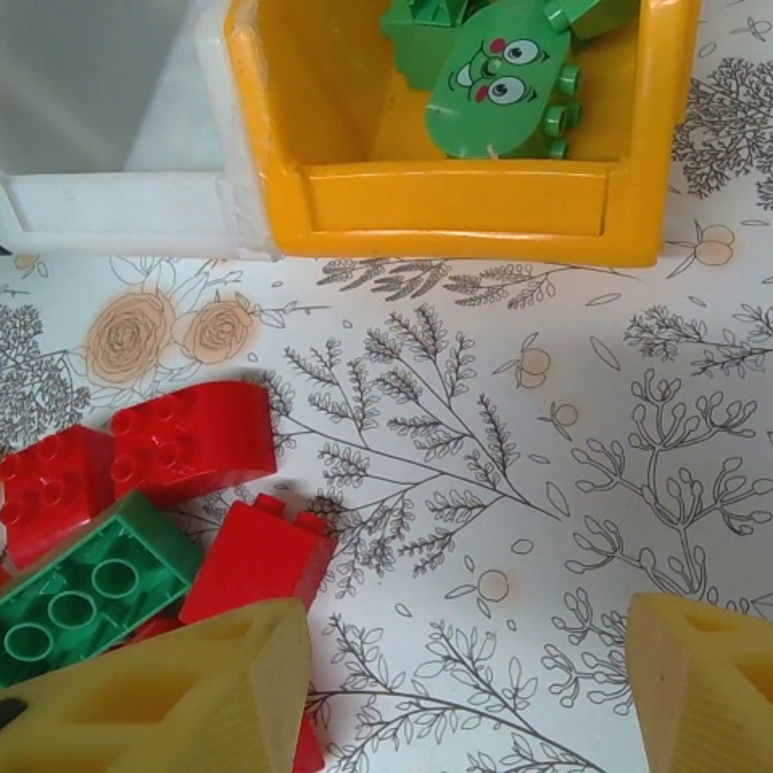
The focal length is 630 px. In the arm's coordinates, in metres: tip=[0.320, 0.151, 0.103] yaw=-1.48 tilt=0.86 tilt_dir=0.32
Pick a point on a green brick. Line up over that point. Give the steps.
Green brick: at (79, 596)
Going straight down, the gripper lands at: (548, 634)
Offset right in the image: about -0.136 m
Offset up in the image: about 0.012 m
Image right, in the arm's axes = (cos(yaw), sin(yaw)) = (cos(-1.48), sin(-1.48)) = (0.091, -0.996)
Image up, in the arm's axes = (-sin(yaw), cos(yaw)) = (0.996, 0.091)
Move = offset right * image right + offset up * image up = -0.136 * (0.091, -0.996) + 0.012 * (0.996, 0.091) = (0.000, 0.137) m
Goal = tip + move = (0.320, 0.151) + (0.000, 0.137) = (0.320, 0.288) m
Distance to move = sqrt(0.000^2 + 0.137^2) = 0.137 m
Lined up before moving (within 0.02 m)? 0.137 >= 0.02, so no
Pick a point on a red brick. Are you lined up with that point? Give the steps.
Red brick: at (195, 435)
Going straight down, the gripper lands at: (548, 634)
Offset right in the image: about -0.106 m
Offset up in the image: about 0.061 m
Image right, in the arm's axes = (cos(yaw), sin(yaw)) = (cos(-1.48), sin(-1.48)) = (0.091, -0.996)
Image up, in the arm's axes = (-sin(yaw), cos(yaw)) = (0.996, 0.091)
Move = offset right * image right + offset up * image up = -0.106 * (0.091, -0.996) + 0.061 * (0.996, 0.091) = (0.051, 0.111) m
Goal = tip + move = (0.320, 0.151) + (0.051, 0.111) = (0.371, 0.262) m
Distance to move = sqrt(0.051^2 + 0.111^2) = 0.122 m
Lined up (within 0.02 m)? 0.122 >= 0.02, so no
